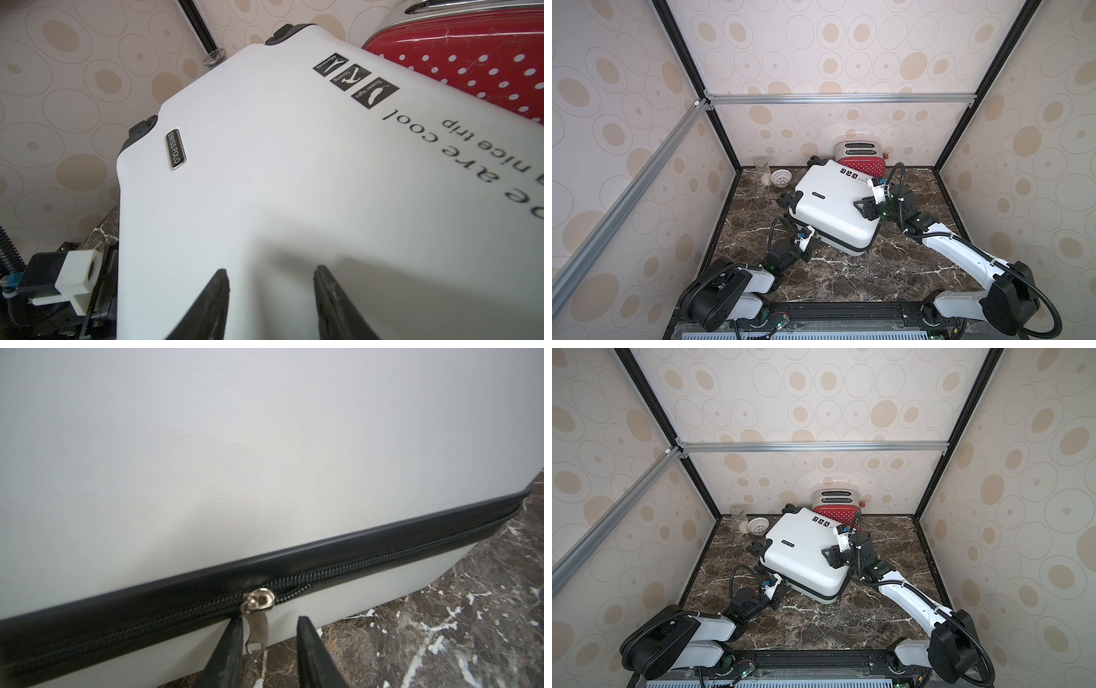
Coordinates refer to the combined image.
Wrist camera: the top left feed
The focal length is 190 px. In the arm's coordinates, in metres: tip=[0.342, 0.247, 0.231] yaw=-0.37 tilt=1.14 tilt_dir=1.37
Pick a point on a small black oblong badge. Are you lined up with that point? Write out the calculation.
Small black oblong badge: pixel (175, 149)
Spot straight below the gripper: (285, 284)
Error right in the image: about -0.113 m
Error up in the image: about 0.120 m
Image right, in the arm's axes = (cos(yaw), sin(yaw)) = (cos(-0.37), sin(-0.37)) = (0.932, -0.362)
Image up, in the arm's axes = (-sin(yaw), cos(yaw)) = (0.362, 0.932)
Move = error right * image right + error up * image up = -0.113 * (0.932, -0.362) + 0.120 * (0.362, 0.932) = (-0.062, 0.153) m
New position = tip + move = (0.342, 0.247) + (-0.062, 0.153) = (0.280, 0.400) m
Length of the move = sqrt((-0.062)^2 + 0.153^2) = 0.165 m
Lined up (within 0.02 m)? 0.165 >= 0.02, so no
